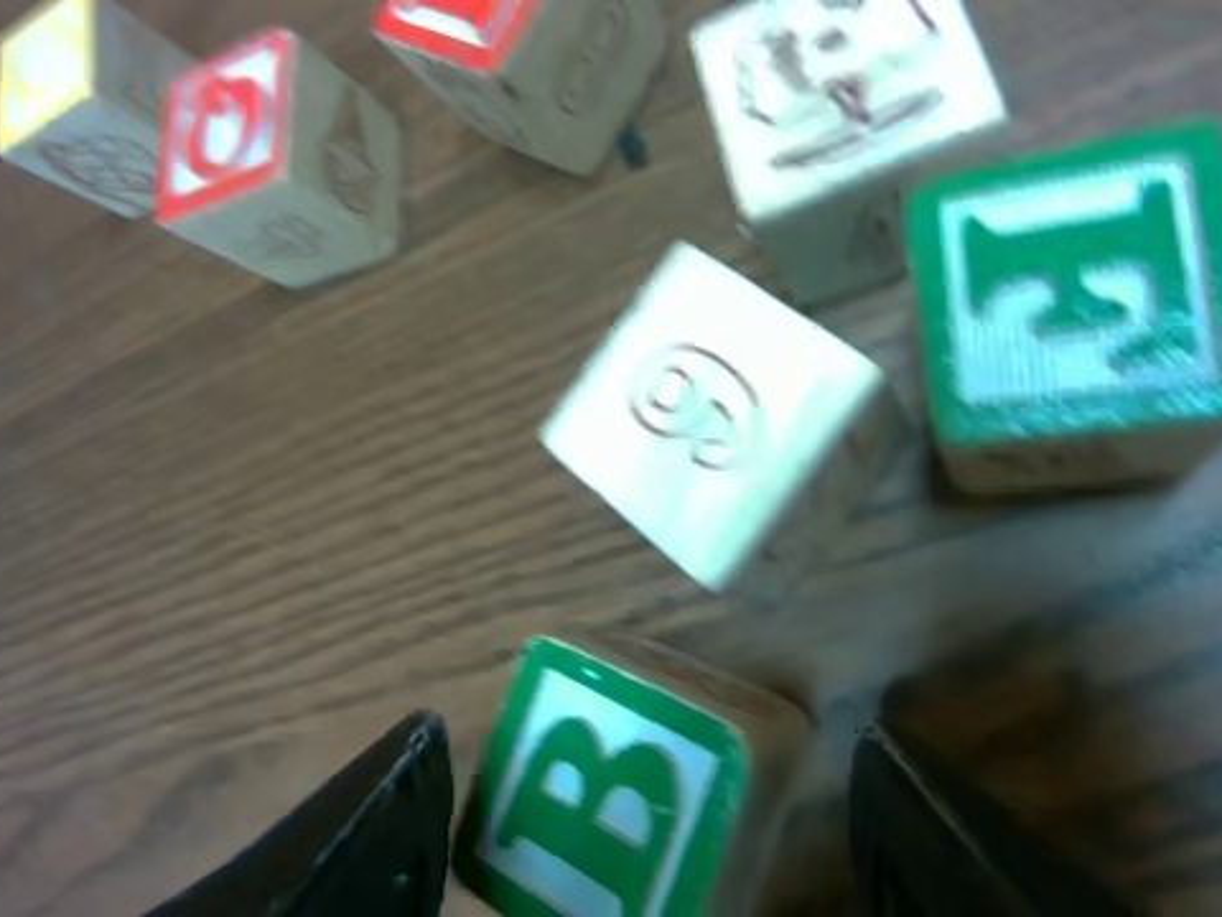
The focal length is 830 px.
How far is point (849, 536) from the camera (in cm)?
11.4
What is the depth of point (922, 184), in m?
0.089
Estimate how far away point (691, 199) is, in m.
0.135
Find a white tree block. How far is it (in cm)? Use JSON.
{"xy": [724, 424], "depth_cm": 9.2}
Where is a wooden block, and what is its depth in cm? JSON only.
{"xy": [278, 179], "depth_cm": 13.2}
